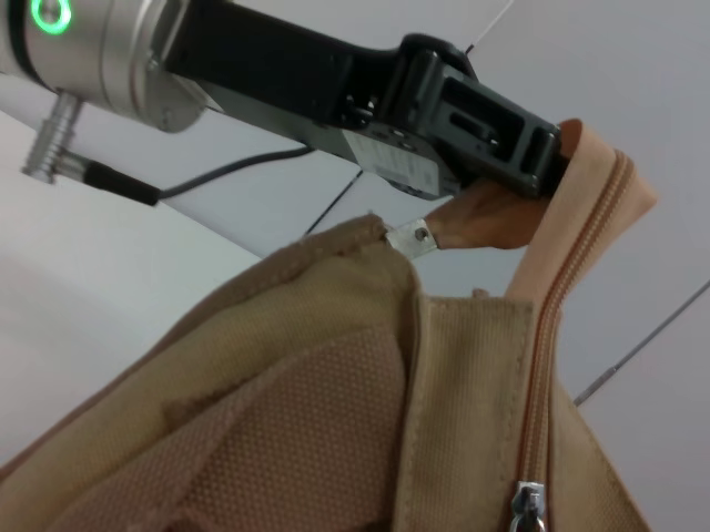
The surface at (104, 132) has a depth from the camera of 69.5 cm.
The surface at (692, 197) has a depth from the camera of 53.1 cm.
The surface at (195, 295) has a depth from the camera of 66.5 cm.
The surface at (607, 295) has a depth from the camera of 54.3 cm.
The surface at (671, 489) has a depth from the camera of 46.4 cm.
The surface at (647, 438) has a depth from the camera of 48.1 cm.
